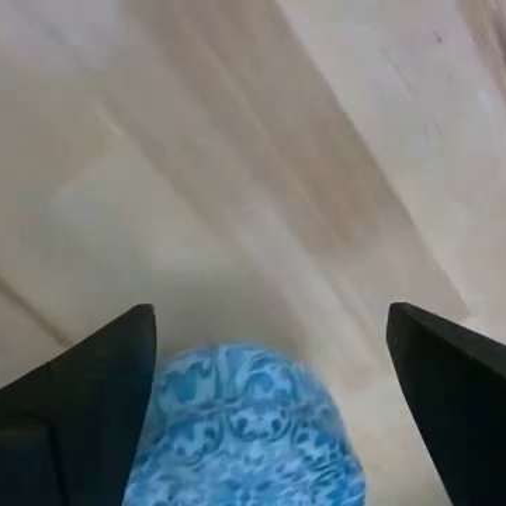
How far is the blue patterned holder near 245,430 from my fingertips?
about 2.5 centimetres

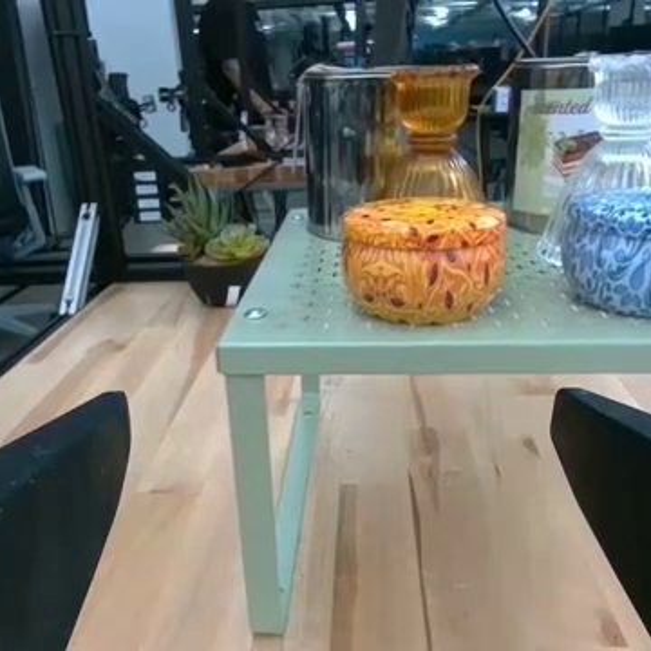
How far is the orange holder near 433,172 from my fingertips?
about 19.8 centimetres

